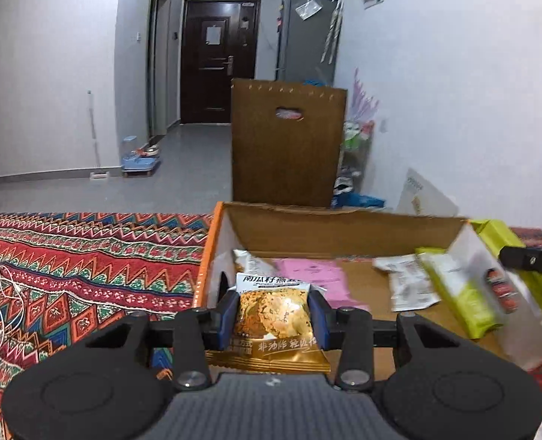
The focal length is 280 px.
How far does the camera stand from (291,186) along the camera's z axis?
0.971 meters

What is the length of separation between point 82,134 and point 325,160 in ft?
7.540

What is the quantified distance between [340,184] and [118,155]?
192.6 cm

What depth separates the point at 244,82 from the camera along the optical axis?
0.841m

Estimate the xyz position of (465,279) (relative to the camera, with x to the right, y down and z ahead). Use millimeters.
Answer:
(234, 70, 270)

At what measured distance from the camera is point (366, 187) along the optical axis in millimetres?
1801

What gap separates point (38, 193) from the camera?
1.935 meters

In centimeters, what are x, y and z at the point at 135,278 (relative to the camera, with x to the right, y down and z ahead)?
(-14.6, 6.2, 27.2)

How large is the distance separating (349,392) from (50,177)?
3.171 meters

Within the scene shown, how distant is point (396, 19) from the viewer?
1.216 metres

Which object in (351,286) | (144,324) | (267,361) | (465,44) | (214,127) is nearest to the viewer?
(144,324)

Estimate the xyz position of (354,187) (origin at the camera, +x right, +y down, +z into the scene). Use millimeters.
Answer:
(584, -231, 1898)

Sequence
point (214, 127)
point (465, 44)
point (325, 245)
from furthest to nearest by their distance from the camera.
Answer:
point (214, 127), point (465, 44), point (325, 245)

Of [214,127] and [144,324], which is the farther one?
[214,127]

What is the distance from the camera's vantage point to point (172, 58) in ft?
11.159

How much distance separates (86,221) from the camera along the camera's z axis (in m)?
0.357

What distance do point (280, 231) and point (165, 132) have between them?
3794 millimetres

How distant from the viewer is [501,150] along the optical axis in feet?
2.209

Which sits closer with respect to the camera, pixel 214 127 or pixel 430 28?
pixel 430 28

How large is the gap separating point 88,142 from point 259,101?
2.088m

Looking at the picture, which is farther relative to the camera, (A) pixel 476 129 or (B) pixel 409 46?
(B) pixel 409 46

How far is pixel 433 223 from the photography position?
12.28 inches

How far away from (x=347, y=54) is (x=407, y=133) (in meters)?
1.254
